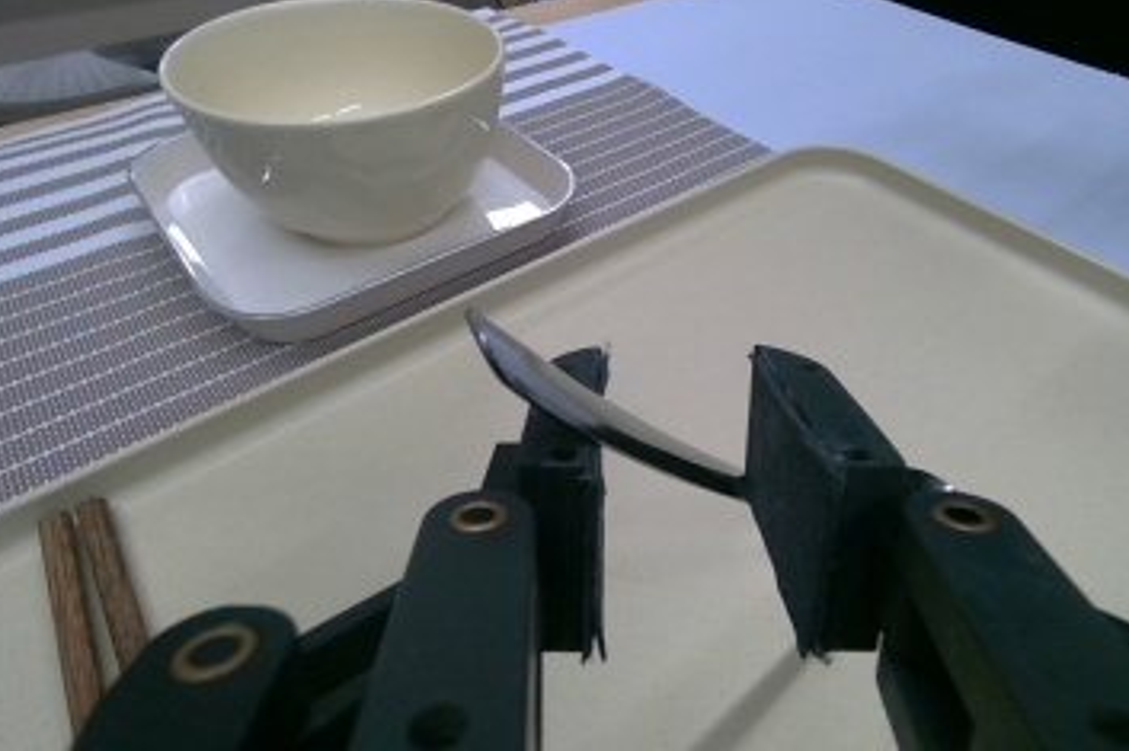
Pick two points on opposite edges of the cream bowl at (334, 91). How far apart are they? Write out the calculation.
Real size ≈ 10.2 cm
Edge pixels: (187, 118), (497, 118)
Apparent size = 497 − 187 = 310 px
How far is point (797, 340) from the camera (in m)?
0.249
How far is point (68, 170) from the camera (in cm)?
31.6
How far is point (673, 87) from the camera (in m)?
0.403
